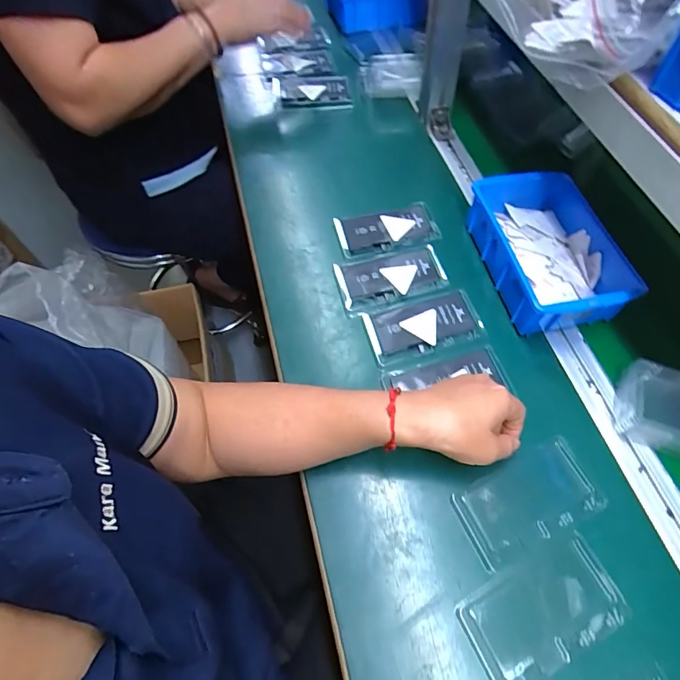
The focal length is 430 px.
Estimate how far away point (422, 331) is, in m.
0.49
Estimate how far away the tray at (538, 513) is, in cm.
39.6
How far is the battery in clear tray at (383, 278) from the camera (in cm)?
52.5
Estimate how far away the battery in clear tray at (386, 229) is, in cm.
56.5
